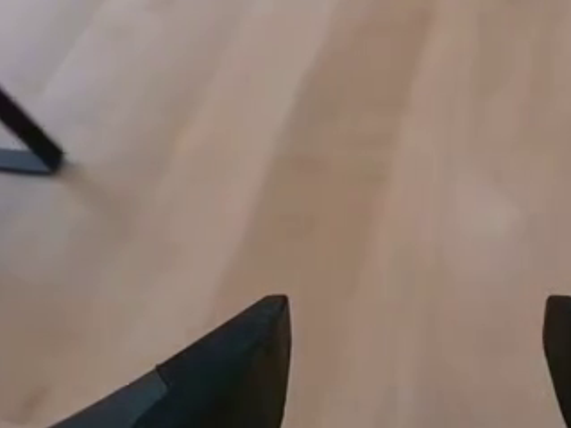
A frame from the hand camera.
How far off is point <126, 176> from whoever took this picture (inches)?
9.9 in.
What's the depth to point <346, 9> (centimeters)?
27.1 cm.
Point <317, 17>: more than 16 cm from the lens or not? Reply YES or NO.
YES.
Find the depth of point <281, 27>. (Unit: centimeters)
27.8 cm.
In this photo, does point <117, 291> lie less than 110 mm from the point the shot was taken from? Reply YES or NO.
NO.
